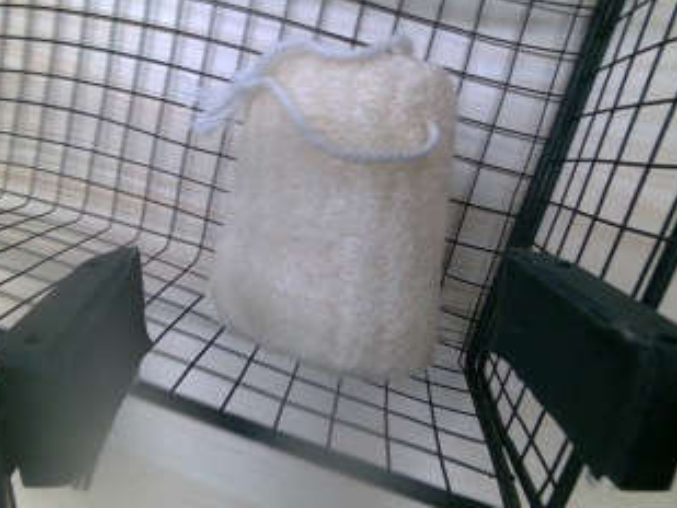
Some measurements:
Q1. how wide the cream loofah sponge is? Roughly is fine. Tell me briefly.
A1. Somewhere near 0.06 meters.

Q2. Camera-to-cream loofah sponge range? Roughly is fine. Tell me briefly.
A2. 0.11 meters or so.

